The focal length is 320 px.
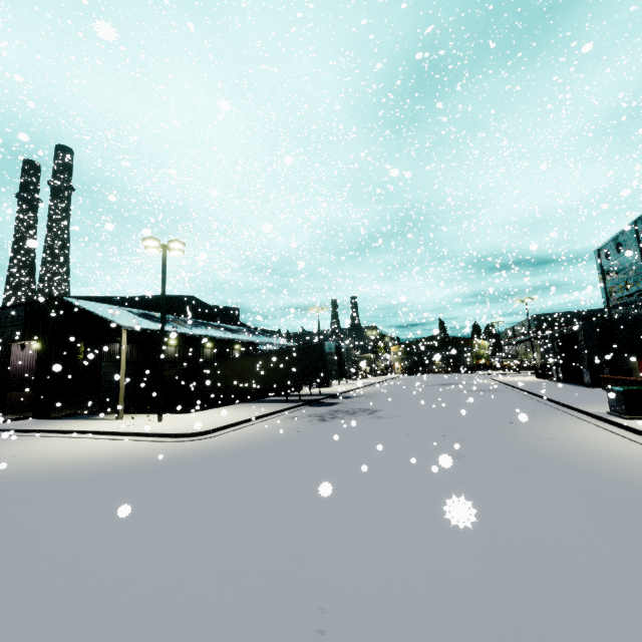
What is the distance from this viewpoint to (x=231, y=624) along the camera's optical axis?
3414mm

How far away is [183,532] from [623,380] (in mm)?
25191

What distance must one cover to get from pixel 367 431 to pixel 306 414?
254 inches

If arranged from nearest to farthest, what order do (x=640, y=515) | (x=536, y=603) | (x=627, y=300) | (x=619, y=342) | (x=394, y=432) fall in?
(x=536, y=603) < (x=640, y=515) < (x=394, y=432) < (x=619, y=342) < (x=627, y=300)

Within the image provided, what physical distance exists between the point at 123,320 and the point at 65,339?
455cm

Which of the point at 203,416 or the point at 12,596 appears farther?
the point at 203,416

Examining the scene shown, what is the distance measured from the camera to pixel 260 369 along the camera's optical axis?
2467 cm

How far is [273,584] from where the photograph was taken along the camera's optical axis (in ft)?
13.2

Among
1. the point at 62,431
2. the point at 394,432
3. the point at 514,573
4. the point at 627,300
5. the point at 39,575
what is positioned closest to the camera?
the point at 514,573

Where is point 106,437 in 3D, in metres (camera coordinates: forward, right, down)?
(14.20, -9.47, 5.17)

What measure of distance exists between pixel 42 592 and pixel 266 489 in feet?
13.1

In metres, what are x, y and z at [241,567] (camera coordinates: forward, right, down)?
(4.41, -1.10, 3.38)

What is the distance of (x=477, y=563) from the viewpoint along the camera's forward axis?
14.0ft

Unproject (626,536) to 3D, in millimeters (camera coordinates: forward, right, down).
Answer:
(4730, 4501, 3171)

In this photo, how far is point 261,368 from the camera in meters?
24.7

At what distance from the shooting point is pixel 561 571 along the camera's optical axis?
4.02 meters

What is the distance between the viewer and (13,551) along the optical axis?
16.9 ft

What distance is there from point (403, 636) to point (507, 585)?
154cm

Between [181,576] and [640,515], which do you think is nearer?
[181,576]

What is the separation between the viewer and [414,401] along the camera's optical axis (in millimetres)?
22938

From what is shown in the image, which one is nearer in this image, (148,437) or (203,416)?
(148,437)

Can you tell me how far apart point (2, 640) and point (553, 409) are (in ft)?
66.5

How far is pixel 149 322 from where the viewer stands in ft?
75.2
